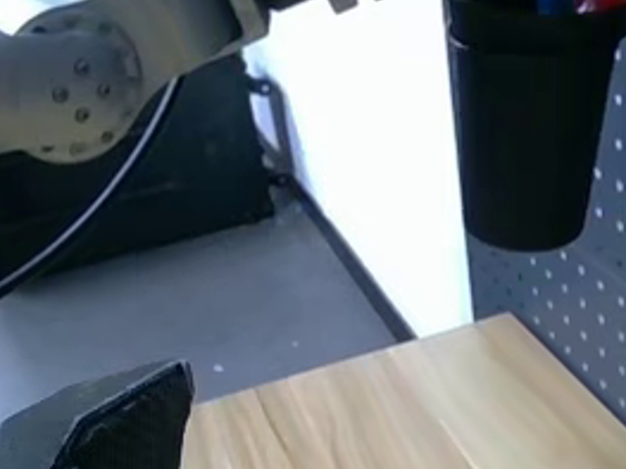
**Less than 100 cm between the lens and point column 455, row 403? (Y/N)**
Y

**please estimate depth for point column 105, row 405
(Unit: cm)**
8.4 cm

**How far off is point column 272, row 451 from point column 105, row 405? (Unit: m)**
0.530 m

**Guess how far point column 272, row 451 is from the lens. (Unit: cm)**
59.9 cm

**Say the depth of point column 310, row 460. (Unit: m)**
0.585 m

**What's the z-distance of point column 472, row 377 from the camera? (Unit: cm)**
63.3 cm

